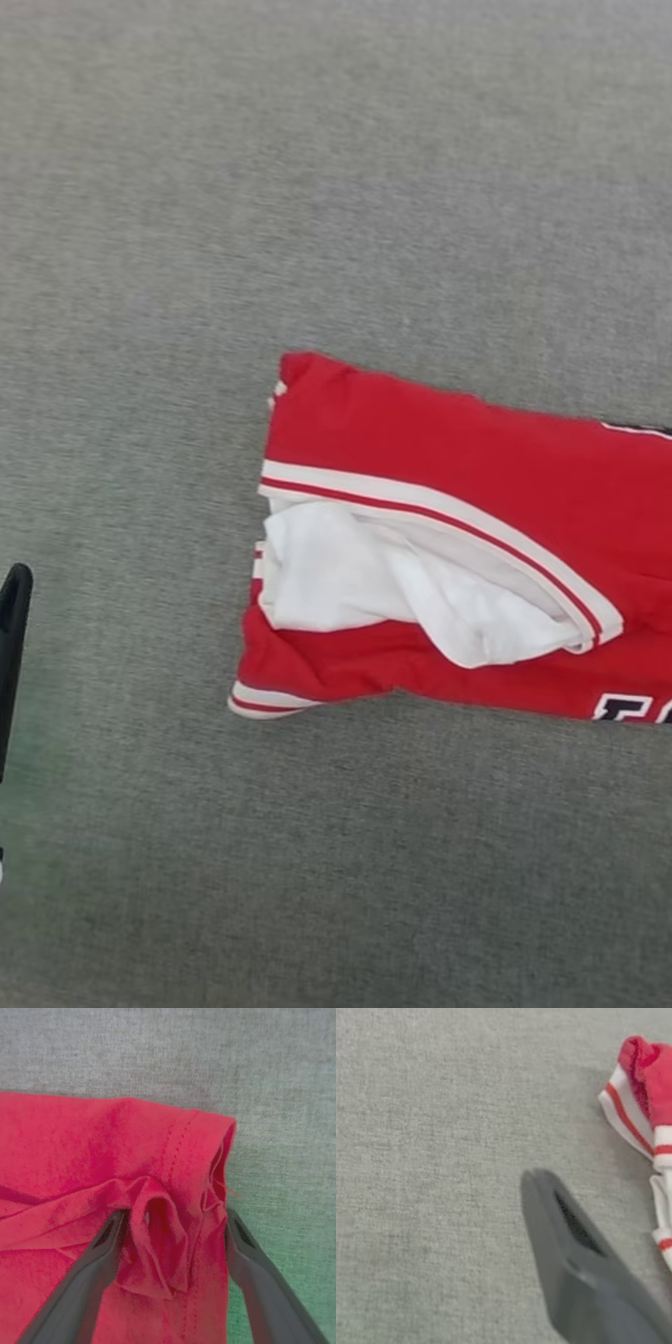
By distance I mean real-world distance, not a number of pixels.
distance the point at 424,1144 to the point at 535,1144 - 2 inches.
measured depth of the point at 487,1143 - 9 inches.
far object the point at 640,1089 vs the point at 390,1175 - The point at 640,1089.
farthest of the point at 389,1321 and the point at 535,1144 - The point at 535,1144.
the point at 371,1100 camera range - 8 inches.
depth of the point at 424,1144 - 8 inches.
